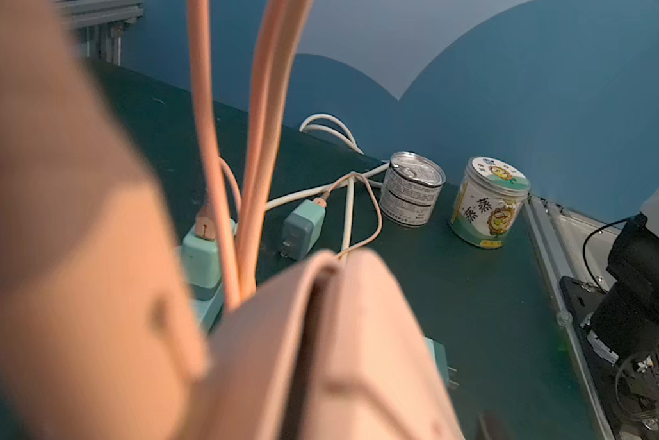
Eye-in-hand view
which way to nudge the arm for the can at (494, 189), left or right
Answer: Right.
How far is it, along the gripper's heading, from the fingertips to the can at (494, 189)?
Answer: 15 inches.
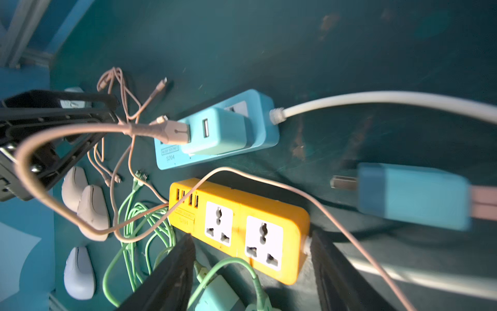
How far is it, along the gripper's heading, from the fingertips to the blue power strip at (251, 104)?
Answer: 4 inches.
